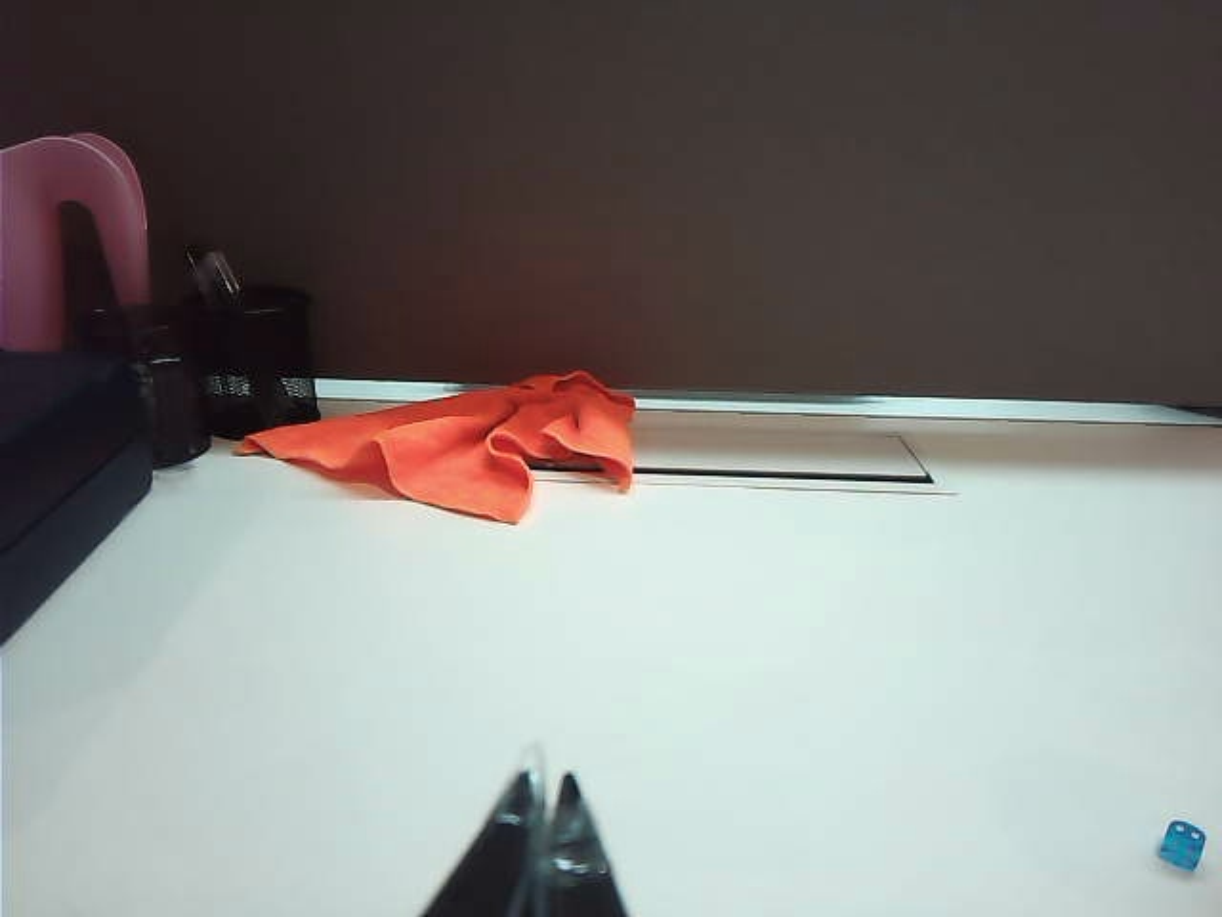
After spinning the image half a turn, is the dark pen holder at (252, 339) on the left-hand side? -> No
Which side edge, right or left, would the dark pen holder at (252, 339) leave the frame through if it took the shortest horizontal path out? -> Left
